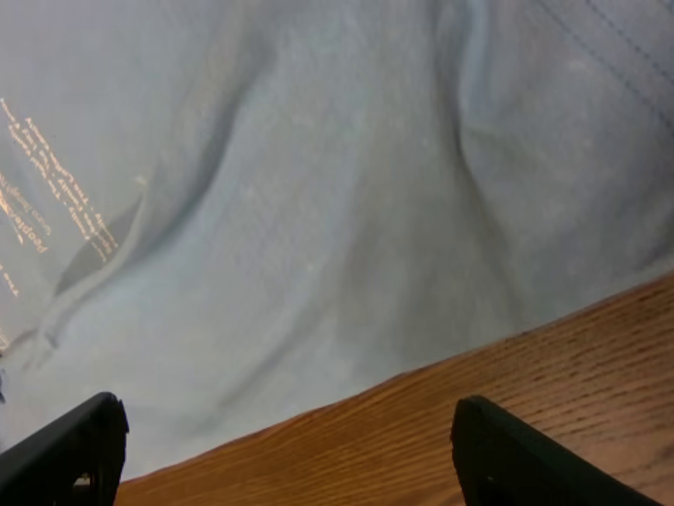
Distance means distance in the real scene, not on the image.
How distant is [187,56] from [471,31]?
10.9 cm

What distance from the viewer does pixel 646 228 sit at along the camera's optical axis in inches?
5.27

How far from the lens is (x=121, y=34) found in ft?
0.616

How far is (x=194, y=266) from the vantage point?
21.5 cm

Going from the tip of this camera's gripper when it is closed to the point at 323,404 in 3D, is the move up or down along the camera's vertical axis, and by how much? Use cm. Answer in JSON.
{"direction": "down", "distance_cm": 3.4}

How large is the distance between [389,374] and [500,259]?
6.6 centimetres

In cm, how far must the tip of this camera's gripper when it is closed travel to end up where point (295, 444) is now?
14.7

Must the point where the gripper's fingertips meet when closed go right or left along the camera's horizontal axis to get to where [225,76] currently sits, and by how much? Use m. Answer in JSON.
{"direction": "left", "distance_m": 0.033}

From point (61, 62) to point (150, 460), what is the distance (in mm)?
246

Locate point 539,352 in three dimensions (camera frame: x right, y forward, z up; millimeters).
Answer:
(67, 160, -33)

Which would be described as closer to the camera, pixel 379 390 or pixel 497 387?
pixel 497 387

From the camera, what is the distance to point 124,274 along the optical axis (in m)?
0.240

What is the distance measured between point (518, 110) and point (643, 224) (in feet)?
0.151

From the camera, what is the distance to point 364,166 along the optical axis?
0.163 m

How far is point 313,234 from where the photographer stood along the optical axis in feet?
0.592

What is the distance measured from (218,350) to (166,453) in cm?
10.5

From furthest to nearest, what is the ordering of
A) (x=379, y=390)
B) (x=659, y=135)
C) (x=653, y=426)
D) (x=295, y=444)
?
(x=295, y=444) → (x=379, y=390) → (x=653, y=426) → (x=659, y=135)

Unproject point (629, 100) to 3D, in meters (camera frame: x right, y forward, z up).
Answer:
(0.076, 0.126, 0.040)

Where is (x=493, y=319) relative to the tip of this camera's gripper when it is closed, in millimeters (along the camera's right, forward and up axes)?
(63, 67, 12)

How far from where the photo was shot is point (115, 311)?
9.99 inches

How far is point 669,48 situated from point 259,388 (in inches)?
7.73

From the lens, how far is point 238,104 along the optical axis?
175 millimetres

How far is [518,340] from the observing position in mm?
162

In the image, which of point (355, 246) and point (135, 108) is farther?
point (135, 108)

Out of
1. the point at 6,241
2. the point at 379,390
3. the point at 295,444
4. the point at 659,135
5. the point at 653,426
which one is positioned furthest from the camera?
the point at 6,241

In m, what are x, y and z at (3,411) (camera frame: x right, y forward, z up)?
(-0.301, 0.379, -0.143)

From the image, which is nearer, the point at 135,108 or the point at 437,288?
the point at 437,288
